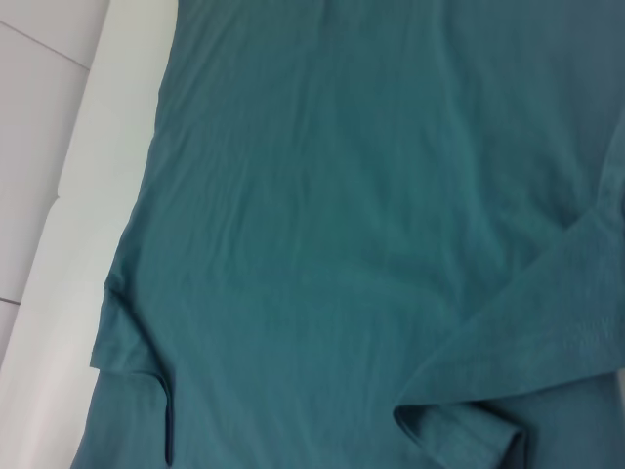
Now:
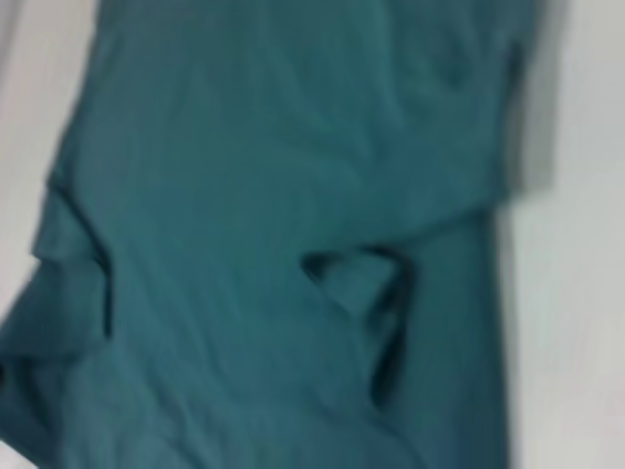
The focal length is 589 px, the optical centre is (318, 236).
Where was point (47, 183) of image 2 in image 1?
[107, 287]
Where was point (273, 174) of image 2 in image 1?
[352, 299]
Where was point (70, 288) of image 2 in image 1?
[129, 405]
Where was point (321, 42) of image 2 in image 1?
[401, 162]
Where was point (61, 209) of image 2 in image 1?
[119, 315]
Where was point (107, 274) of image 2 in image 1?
[169, 393]
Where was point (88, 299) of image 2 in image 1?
[147, 419]
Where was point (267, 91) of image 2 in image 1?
[341, 209]
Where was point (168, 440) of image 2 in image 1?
out of view
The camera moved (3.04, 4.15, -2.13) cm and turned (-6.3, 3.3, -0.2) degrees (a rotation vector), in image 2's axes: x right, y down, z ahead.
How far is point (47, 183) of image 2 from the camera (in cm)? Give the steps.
Same point in image 1: (107, 287)
Lens distortion: small
Corrected for the turn = (107, 287) rotated by (6.3, -3.3, 0.2) degrees = (69, 222)
Parallax in y = 222 - 183 = 39 px
Pixels from centre = 222 - 236 = -14 px
Depth = (focal length * move down - pixels from centre * move ahead) / parallax = (589 * 4.15 - (-14) * (-2.13)) / 39 = (2444.35 - 29.82) / 39 = 2414.53 / 39 = 61.9 cm
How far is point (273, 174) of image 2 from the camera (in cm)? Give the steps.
Same point in image 1: (352, 299)
Lens distortion: small
Corrected for the turn = (352, 299) rotated by (6.3, -3.3, 0.2) degrees = (318, 234)
Parallax in y = 234 - 174 = 60 px
Pixels from centre = 234 - 236 = -2 px
Depth = (focal length * move down - pixels from centre * move ahead) / parallax = (589 * 4.15 - (-2) * (-2.13)) / 60 = (2444.35 - 4.26) / 60 = 2440.09 / 60 = 40.7 cm
